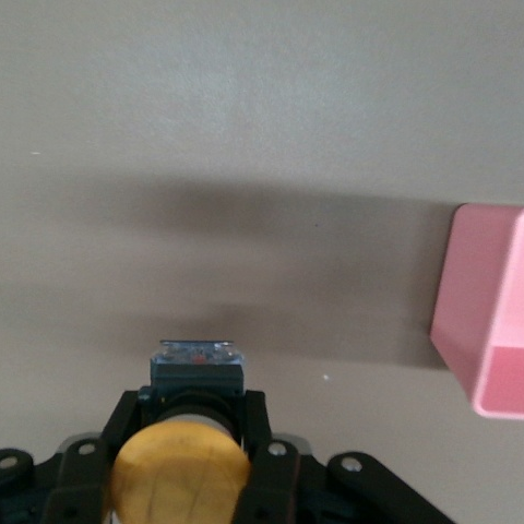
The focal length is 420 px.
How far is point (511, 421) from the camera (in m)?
0.30
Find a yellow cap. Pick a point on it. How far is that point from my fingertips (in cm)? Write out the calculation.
Where the fingertips would meet: pixel (195, 417), depth ≈ 16.4 cm
Yellow cap: pixel (180, 472), depth ≈ 10.8 cm
Ahead = object depth − fingertip depth = 10.8 − 16.4 = -5.6 cm
Right of the fingertips ≈ 0.0 cm
Down from the fingertips ≈ -0.6 cm
Total distance = √(ahead² + right² + down²) = √((-5.6)² + 0.0² + (-0.6)²) = 5.6 cm
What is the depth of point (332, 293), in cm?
27.5
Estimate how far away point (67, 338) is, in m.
0.29
